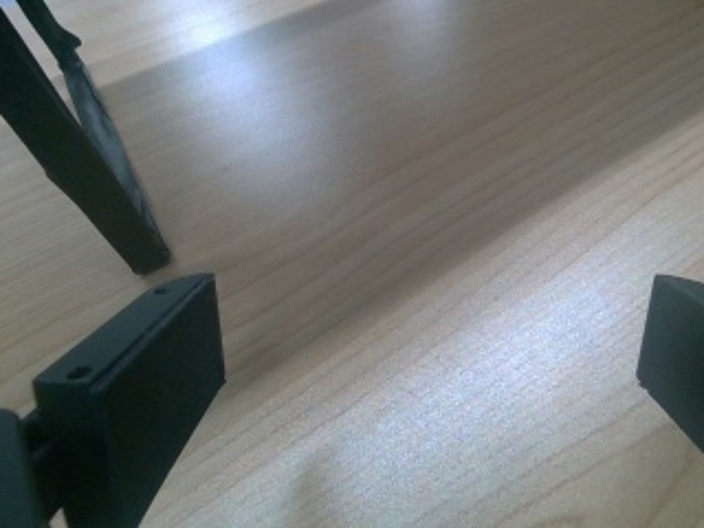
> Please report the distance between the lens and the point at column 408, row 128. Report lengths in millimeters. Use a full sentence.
The range from the camera to the point at column 408, row 128 is 210mm.
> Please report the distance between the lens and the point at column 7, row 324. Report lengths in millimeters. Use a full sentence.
The range from the camera to the point at column 7, row 324 is 176mm.
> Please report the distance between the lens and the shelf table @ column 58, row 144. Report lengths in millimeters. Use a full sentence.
The range from the camera to the shelf table @ column 58, row 144 is 135mm.
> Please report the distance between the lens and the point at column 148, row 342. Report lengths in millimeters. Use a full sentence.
The range from the camera to the point at column 148, row 342 is 73mm.
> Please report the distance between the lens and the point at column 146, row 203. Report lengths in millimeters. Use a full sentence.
The range from the camera to the point at column 146, row 203 is 204mm.
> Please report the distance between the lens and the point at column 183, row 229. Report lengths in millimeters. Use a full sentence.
The range from the camera to the point at column 183, row 229 is 192mm.
